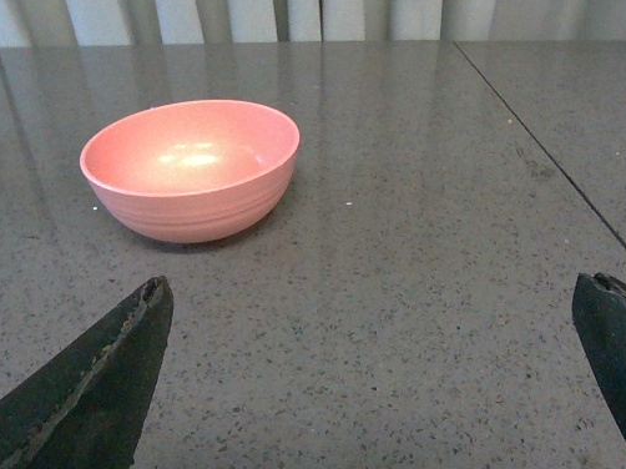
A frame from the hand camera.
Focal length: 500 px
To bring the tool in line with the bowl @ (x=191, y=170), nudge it left.
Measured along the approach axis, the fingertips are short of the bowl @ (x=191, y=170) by 25.3 centimeters.
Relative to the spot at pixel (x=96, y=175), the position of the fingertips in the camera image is lower.
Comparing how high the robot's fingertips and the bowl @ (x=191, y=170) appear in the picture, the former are lower.
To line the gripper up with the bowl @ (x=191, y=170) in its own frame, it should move 10.5 centimeters left and 11.6 centimeters down.
